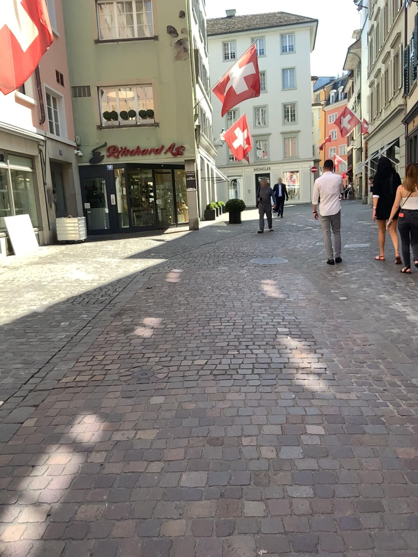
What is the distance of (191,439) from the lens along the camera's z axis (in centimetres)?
254

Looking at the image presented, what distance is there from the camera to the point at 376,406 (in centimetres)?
283

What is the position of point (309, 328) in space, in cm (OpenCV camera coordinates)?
(94, 49, 443)

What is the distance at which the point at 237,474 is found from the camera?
7.24ft

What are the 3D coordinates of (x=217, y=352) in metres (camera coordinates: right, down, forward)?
(0.07, 0.63, 3.88)

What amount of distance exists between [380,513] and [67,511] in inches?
52.1

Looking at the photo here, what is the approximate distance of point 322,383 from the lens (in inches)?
126

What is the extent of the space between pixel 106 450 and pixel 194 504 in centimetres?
68

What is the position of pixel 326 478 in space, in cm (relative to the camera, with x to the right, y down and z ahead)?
(54, 93, 215)

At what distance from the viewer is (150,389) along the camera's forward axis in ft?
10.6

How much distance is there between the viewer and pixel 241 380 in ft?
10.8

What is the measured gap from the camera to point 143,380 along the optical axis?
339cm

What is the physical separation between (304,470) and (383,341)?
211 cm

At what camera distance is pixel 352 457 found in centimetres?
231

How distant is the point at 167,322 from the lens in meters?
4.87

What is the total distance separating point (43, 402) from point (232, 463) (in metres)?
1.51

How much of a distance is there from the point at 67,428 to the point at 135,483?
76cm
